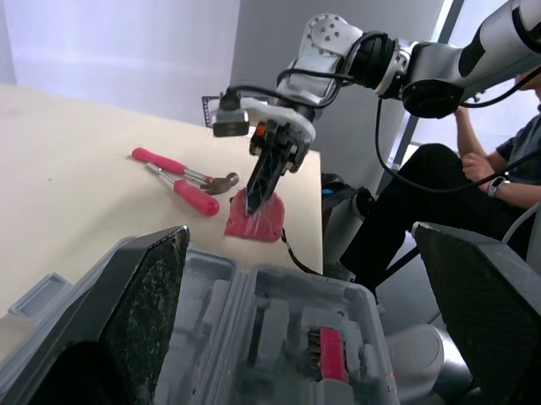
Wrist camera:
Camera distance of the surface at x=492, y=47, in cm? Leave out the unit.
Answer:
30.5
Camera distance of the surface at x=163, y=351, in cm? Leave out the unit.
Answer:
7.8
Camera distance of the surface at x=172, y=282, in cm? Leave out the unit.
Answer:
8.7
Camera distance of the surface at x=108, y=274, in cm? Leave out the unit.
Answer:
6.6
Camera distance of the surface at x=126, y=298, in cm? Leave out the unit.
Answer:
6.1
